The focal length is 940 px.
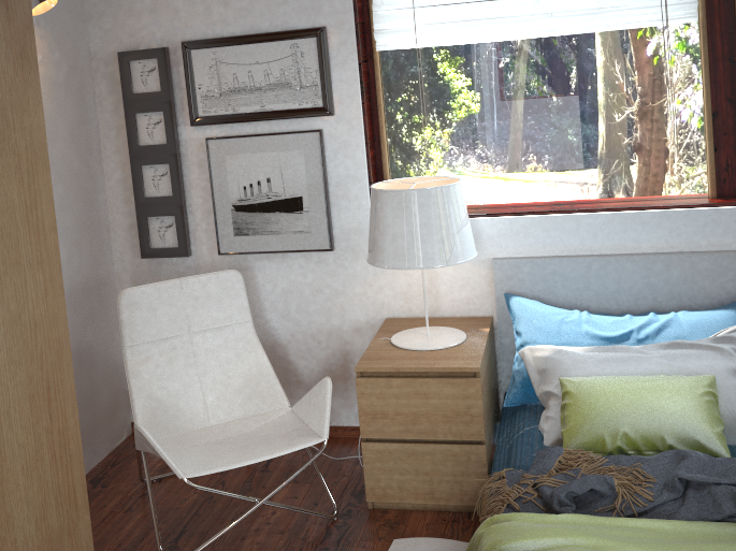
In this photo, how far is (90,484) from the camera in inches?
149

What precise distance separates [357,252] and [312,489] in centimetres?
93

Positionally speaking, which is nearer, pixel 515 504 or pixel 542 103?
pixel 515 504

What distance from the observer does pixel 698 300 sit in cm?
362

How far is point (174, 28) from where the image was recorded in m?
3.81

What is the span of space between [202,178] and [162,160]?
19cm

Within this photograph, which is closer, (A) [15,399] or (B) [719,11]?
(A) [15,399]

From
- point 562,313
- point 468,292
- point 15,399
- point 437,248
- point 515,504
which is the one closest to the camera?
point 15,399

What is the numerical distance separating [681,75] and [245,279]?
1.93 metres

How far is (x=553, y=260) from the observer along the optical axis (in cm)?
369

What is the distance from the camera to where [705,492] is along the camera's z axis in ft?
8.32

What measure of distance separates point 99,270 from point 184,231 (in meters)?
0.40

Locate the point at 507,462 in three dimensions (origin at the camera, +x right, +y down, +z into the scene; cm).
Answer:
(44, 58, 314)

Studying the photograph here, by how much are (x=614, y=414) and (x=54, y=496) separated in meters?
1.63

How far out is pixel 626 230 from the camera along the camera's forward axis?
3.64 m

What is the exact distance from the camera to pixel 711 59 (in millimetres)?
3561

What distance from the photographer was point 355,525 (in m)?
3.34

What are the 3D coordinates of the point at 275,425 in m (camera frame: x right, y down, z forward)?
(-0.33, 0.53, 3.45)

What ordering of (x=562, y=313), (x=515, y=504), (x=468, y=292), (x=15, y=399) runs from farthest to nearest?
(x=468, y=292), (x=562, y=313), (x=515, y=504), (x=15, y=399)

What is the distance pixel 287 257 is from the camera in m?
3.94

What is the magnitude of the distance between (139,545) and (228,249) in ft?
4.04

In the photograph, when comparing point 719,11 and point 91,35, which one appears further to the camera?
point 91,35

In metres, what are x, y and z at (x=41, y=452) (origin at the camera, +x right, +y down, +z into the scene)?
(-0.85, 0.46, 2.47)
